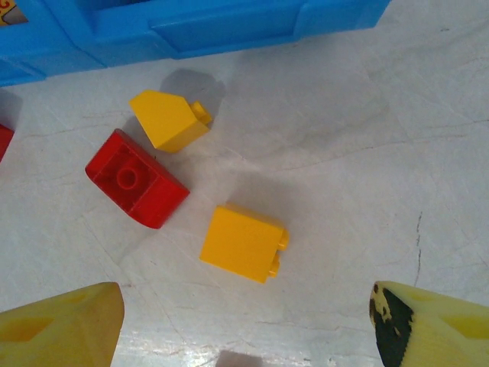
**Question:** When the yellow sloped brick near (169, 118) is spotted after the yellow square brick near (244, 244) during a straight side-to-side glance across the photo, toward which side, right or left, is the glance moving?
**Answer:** Left

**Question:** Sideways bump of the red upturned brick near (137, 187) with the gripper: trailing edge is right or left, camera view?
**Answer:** Right

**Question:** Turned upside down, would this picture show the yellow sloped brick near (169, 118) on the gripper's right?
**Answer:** Yes

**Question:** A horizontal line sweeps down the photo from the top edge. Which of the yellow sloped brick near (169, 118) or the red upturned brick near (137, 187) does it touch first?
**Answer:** The yellow sloped brick

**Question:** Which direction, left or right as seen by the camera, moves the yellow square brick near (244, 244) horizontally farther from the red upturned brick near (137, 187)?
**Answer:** Right

